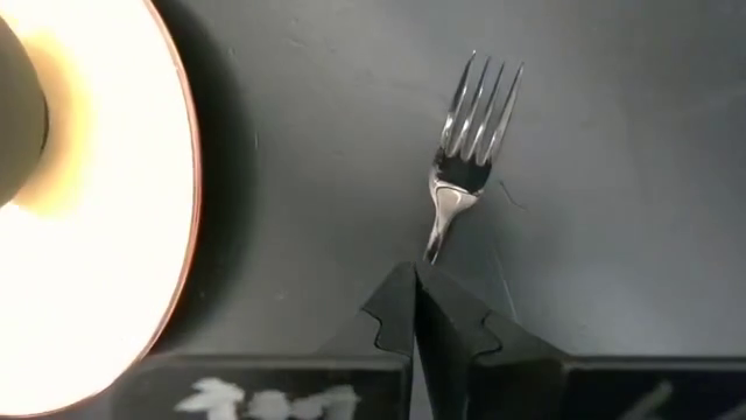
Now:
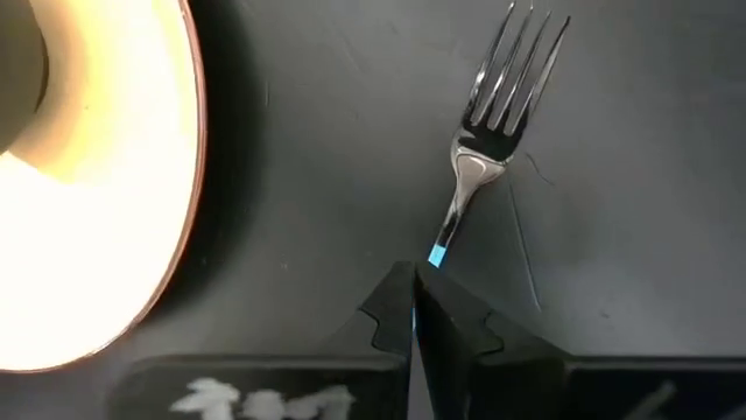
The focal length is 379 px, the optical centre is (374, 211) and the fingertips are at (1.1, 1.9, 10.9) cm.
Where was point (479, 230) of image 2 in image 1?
[460, 253]
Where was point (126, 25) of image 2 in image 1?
[123, 79]
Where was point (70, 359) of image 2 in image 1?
[78, 398]
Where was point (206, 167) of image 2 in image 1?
[203, 199]
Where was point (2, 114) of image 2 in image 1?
[8, 170]
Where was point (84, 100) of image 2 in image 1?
[83, 150]
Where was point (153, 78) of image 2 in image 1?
[149, 126]
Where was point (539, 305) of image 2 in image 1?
[516, 313]
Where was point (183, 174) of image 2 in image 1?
[181, 204]
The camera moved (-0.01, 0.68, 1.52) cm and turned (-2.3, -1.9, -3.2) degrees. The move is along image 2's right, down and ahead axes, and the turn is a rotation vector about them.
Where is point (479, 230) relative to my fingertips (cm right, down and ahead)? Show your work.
In image 1: (460, 253)
Lens distortion: small
With the camera's turn undone = (460, 253) rotated by (2.3, 1.9, 3.2) degrees = (471, 243)
Shift in y = 243 − 230 = 13 px
Pixels from centre = 243 − 211 = 32 px
Depth = (focal length × move down − pixels from centre × move ahead) ÷ shift = (379 × 0.68 − 32 × 1.52) ÷ 13 = (257.72 − 48.64) ÷ 13 = 209.08 ÷ 13 = 16.1 cm
Right of the camera = (x − centre x) × depth ÷ focal length = (479 − 374) × 16.1 ÷ 379 = 4.5 cm
Down from the camera = (y − centre y) × depth ÷ focal length = (230 − 211) × 16.1 ÷ 379 = 0.8 cm
Offset = (right, down, depth) − fingertips = (4.5, 0.8, 16.1) − (1.1, 1.9, 10.9) = (3.4, -1.1, 5.2) cm
Would the fingertips close on that exact spot? no
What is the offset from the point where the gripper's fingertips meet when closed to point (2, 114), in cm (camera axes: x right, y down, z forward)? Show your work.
In image 1: (8, 170)
Lens distortion: small
With the camera's turn undone = (8, 170) rotated by (2.3, 1.9, 3.2) degrees = (33, 136)
Shift in x = 33 − 2 = 31 px
Pixels from centre = 33 − 374 = -341 px
Depth = (focal length × move right − pixels from centre × move ahead) ÷ shift = (379 × (-0.01) − (-341) × 1.52) ÷ 31 = (-3.79 − (-518.32)) ÷ 31 = 514.53 ÷ 31 = 16.6 cm
Right of the camera = (x − centre x) × depth ÷ focal length = (2 − 374) × 16.6 ÷ 379 = -16.3 cm
Down from the camera = (y − centre y) × depth ÷ focal length = (114 − 211) × 16.6 ÷ 379 = -4.2 cm
Offset = (right, down, depth) − fingertips = (-16.3, -4.2, 16.6) − (1.1, 1.9, 10.9) = (-17.4, -6.1, 5.7) cm
Would the fingertips close on that exact spot? no
